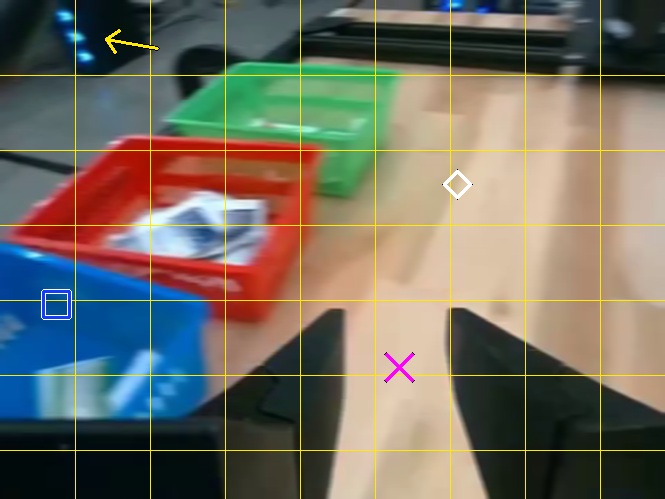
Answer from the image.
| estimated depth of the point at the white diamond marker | 13.2 inches |
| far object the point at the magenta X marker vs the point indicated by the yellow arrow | the point indicated by the yellow arrow |
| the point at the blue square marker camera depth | 10.0 inches |
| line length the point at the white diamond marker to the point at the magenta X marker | 6.5 inches |
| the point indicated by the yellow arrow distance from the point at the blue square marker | 137.3 inches |
